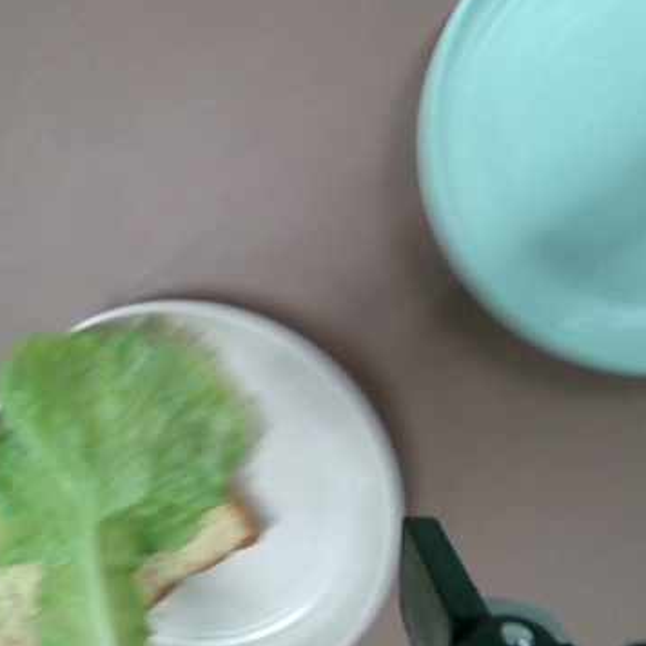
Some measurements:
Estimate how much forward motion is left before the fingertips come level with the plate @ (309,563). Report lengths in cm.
16
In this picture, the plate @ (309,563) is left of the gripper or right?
right
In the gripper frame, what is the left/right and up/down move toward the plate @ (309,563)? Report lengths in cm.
4 to the right and 10 down
